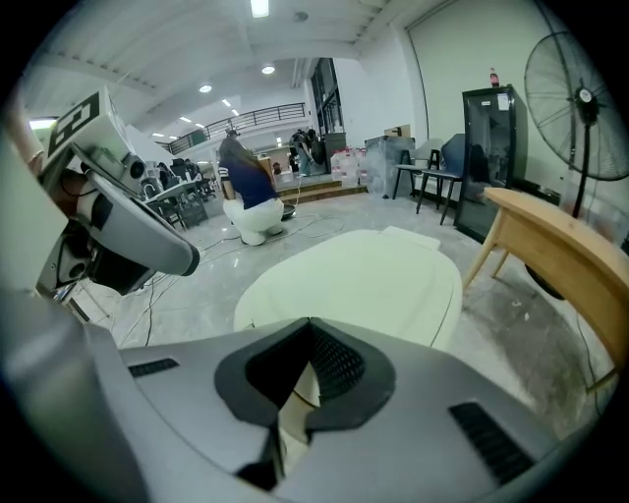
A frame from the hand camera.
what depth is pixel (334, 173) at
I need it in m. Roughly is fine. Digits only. 2.38
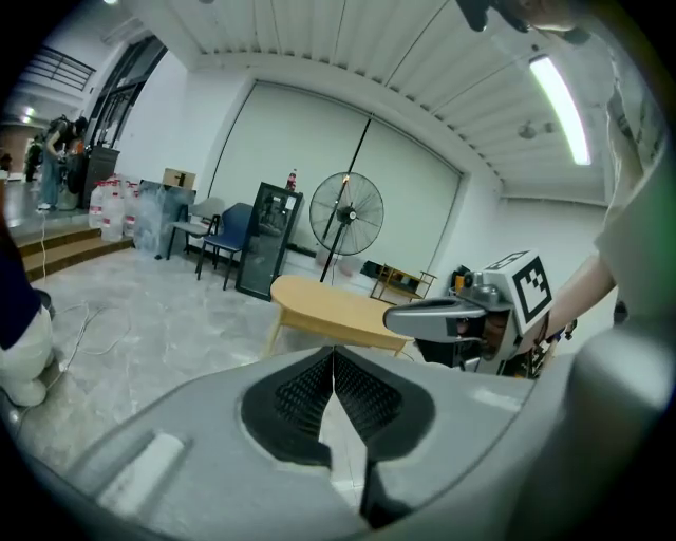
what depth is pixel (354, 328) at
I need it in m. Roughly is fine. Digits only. 0.78
